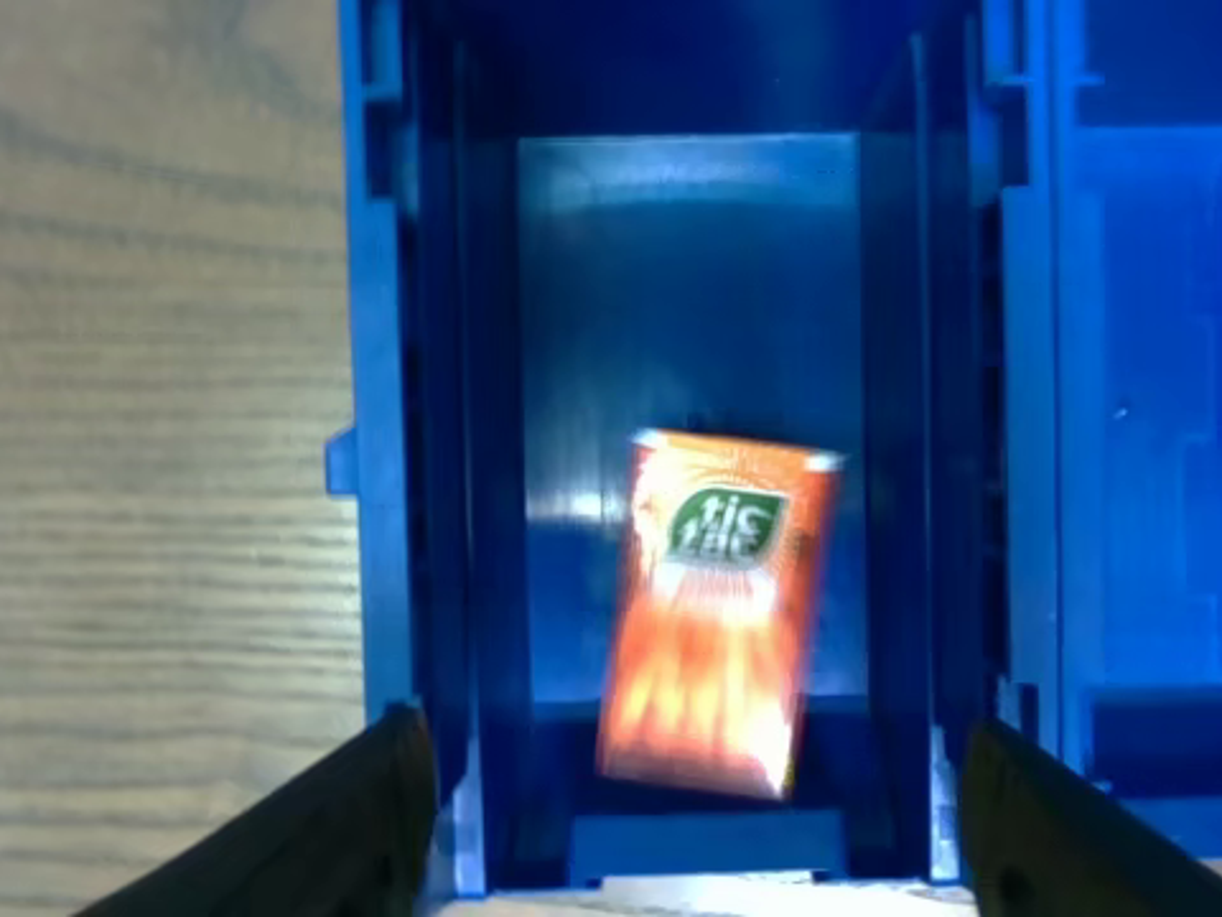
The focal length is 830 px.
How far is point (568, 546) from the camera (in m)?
0.197
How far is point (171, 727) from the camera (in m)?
0.198
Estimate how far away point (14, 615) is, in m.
0.198
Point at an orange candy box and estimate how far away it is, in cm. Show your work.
Pixel: (716, 612)
Opposite edges: (692, 789), (739, 438)
Apparent size = √((739 - 692)² + (789 - 438)²) = 354 px
Physical size ≈ 7.2 cm
Distance = focal length · physical size / apparent size = 830 · 7.2 / 354 = 16.9 cm
